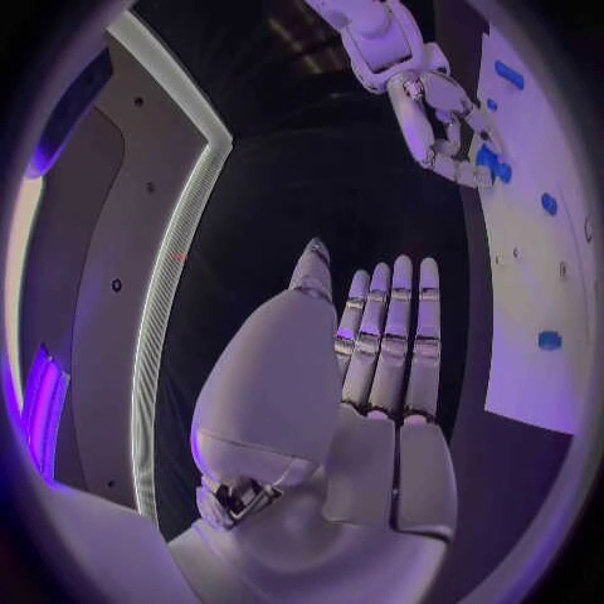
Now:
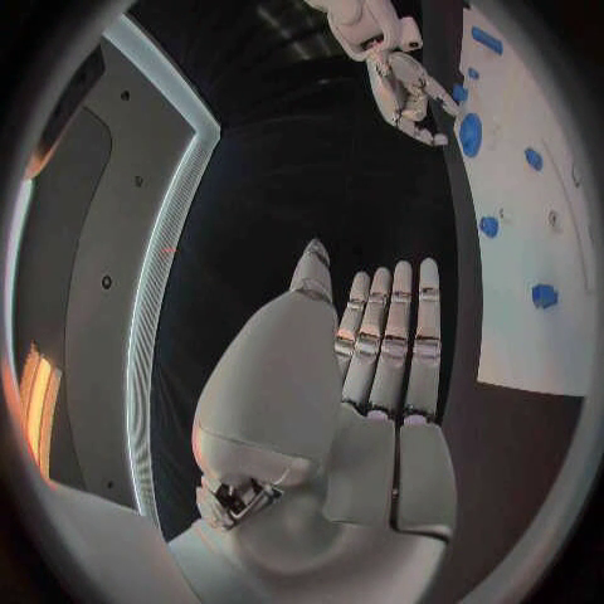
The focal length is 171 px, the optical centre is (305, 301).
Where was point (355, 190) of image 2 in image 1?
[365, 206]
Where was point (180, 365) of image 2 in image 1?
[187, 371]
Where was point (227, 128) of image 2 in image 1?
[239, 139]
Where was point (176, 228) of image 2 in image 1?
[187, 235]
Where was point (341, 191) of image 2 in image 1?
[352, 207]
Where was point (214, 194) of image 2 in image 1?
[225, 204]
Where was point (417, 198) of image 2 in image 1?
[426, 215]
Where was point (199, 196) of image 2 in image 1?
[210, 205]
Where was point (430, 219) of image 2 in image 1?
[440, 237]
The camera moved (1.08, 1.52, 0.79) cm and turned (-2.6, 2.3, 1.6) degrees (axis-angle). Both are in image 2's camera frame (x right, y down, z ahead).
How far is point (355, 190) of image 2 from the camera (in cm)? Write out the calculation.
In image 1: (365, 206)
Lens distortion: too large to triangulate
Depth ≈ 67.8 cm
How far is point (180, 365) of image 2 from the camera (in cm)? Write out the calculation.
In image 1: (187, 371)
Lens distortion: too large to triangulate
Depth ≈ 83.3 cm
